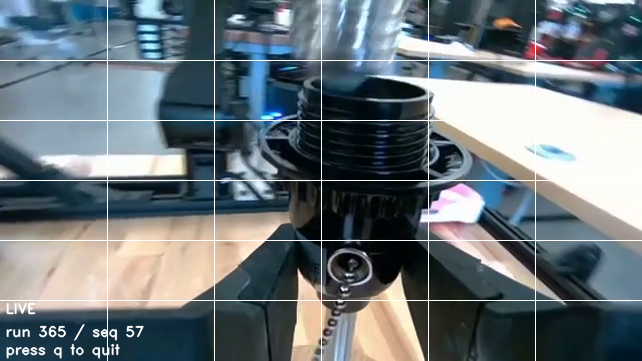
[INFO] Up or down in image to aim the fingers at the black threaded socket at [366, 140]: up
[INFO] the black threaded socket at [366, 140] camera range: 3 in
